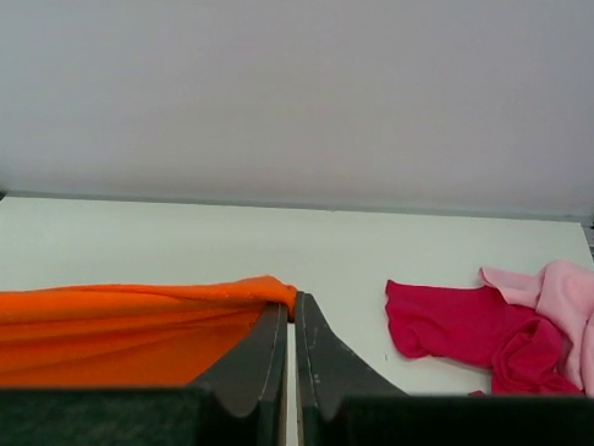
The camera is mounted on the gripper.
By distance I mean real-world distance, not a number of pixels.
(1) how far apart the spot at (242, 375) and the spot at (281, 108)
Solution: About 72 cm.
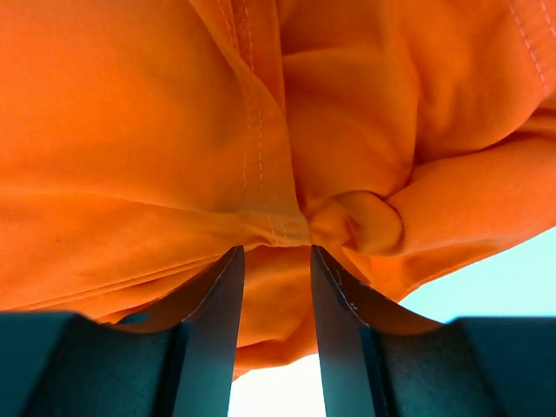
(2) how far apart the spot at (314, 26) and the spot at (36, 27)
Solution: About 9 cm.
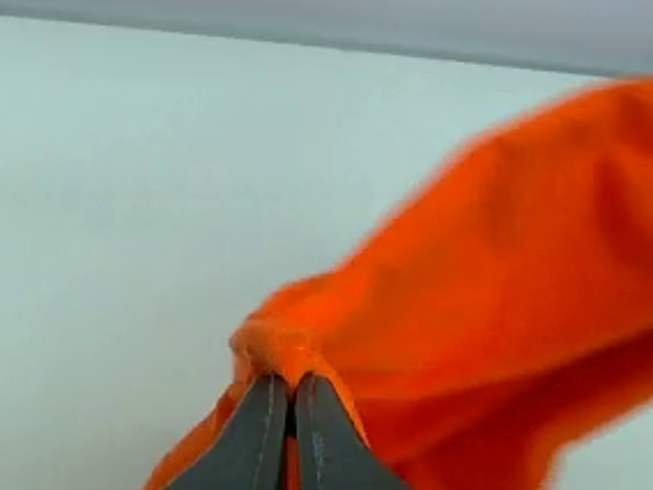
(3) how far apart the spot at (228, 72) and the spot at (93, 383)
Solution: About 31 cm.
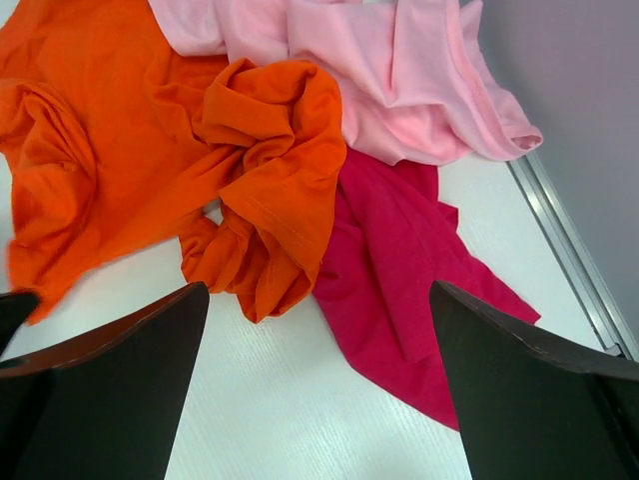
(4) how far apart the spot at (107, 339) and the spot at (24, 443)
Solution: About 3 cm.
